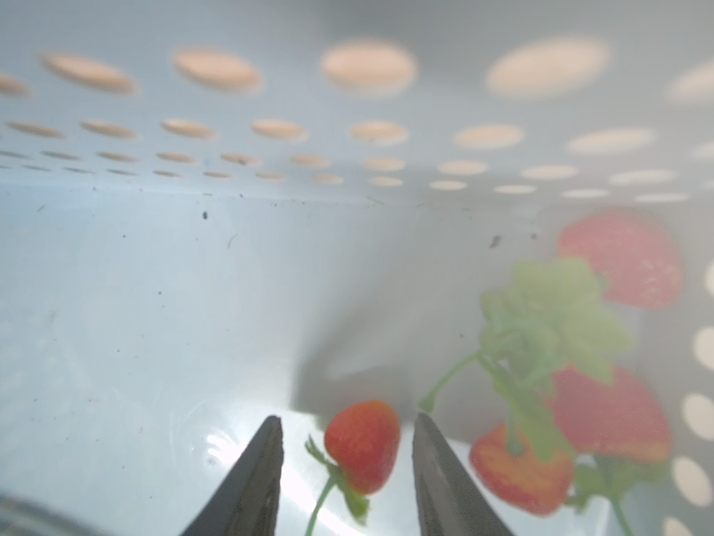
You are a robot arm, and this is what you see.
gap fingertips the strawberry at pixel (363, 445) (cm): 1
